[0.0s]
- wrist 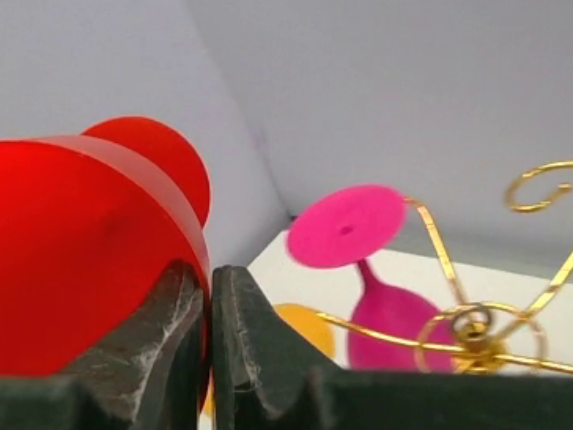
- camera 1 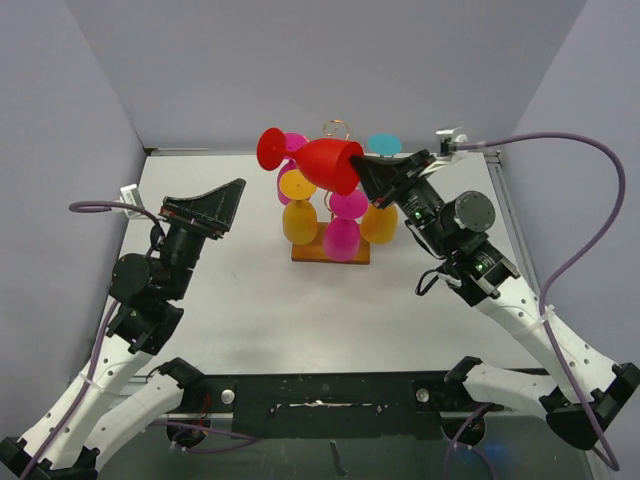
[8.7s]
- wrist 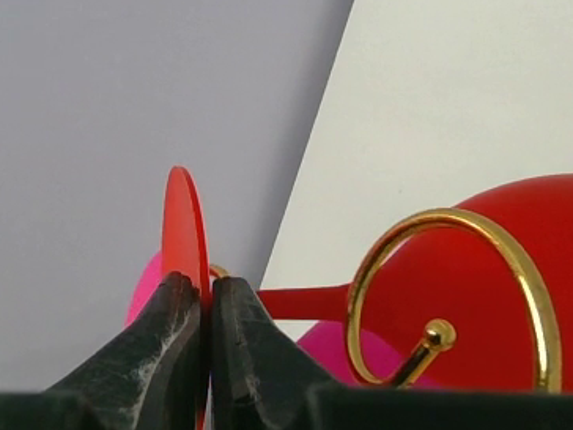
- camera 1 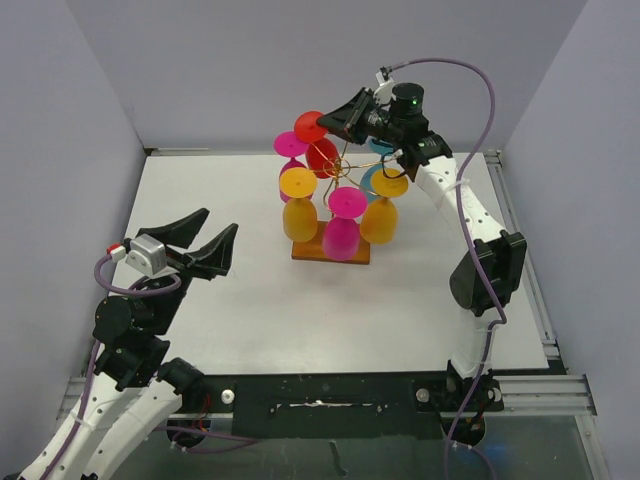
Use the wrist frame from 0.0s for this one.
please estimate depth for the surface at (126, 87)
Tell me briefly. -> Roughly 82.2 centimeters.
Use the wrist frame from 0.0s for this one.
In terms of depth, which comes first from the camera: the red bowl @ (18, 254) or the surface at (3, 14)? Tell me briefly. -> The nearer one is the red bowl @ (18, 254).
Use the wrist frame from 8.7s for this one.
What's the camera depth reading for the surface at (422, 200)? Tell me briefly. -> I'd say 61.4 centimeters.
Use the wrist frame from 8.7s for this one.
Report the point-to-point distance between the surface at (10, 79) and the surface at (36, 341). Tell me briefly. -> They're about 31.7 centimeters apart.
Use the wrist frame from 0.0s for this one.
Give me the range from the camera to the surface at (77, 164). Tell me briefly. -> Approximately 13.2 centimeters.
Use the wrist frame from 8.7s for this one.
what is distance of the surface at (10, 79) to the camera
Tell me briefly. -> 62.5 centimeters.
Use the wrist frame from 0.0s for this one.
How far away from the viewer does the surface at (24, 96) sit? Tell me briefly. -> 72.1 centimeters or so.
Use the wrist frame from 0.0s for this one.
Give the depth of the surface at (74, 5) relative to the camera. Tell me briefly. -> Looks like 74.8 centimeters.
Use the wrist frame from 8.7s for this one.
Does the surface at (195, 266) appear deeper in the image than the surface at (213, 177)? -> Nope.
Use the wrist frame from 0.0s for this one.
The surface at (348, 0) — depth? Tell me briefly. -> 70.4 centimeters or so.
